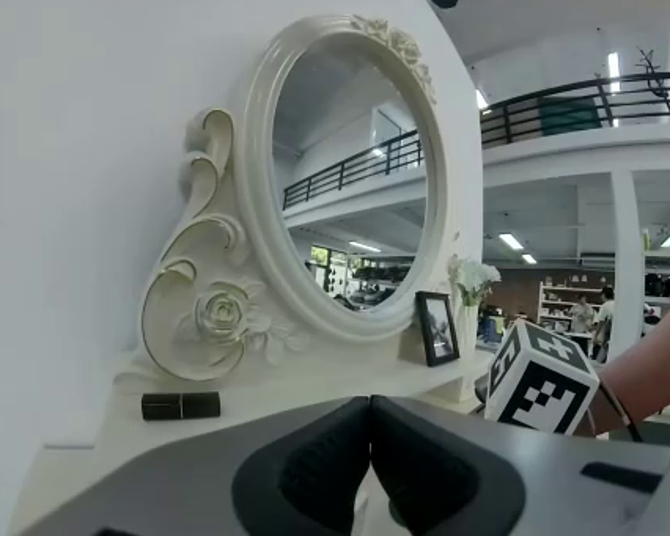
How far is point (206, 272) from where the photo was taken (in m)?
0.267

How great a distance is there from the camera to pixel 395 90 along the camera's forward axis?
1.703 ft

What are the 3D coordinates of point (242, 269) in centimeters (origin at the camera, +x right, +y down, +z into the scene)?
(-11.4, 0.1, 28.9)

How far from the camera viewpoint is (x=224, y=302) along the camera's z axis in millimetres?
264

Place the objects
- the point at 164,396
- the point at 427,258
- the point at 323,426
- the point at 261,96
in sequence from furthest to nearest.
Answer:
the point at 427,258, the point at 261,96, the point at 164,396, the point at 323,426

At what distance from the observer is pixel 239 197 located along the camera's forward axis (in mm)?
280

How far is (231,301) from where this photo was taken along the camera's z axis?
272mm

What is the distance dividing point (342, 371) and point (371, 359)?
0.076m

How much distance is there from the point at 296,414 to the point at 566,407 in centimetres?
17.3

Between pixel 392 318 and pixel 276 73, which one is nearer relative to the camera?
pixel 276 73

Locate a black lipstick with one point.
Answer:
(180, 403)

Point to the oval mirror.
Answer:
[354,181]

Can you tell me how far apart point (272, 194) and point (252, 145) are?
0.068 m

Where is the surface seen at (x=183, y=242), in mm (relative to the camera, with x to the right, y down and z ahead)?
(-172, -29, 251)

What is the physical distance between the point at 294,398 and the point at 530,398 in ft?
0.879

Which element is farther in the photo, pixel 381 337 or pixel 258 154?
pixel 381 337

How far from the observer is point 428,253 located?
596mm

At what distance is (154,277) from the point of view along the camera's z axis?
0.752ft

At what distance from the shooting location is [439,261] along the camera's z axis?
607 mm
